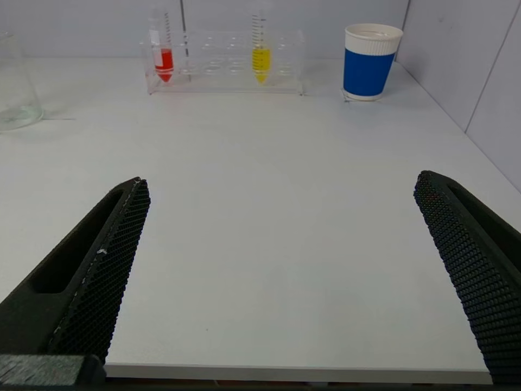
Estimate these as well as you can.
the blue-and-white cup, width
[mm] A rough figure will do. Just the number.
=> 64
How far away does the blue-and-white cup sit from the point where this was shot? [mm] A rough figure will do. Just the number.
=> 461
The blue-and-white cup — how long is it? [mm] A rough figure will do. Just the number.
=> 109
